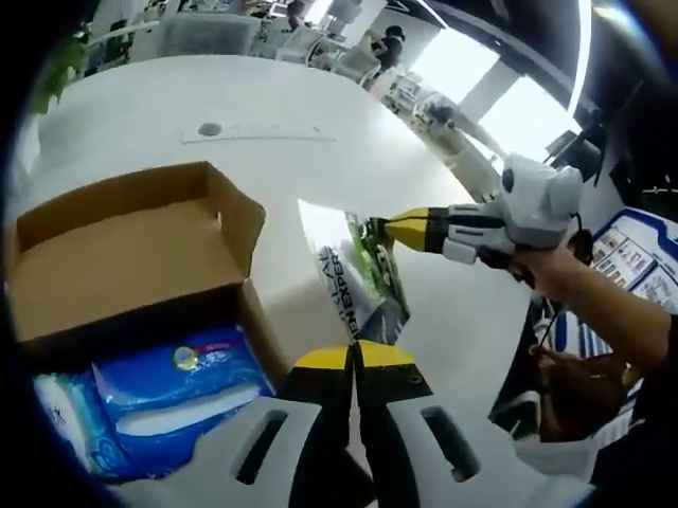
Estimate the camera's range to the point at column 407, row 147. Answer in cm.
58.6 centimetres
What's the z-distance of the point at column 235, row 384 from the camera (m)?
0.098 metres
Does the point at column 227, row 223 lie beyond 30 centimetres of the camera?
No
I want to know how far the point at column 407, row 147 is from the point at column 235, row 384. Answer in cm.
64.9 centimetres
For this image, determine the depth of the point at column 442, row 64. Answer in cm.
348.9 centimetres
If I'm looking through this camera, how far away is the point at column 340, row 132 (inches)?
17.4 inches
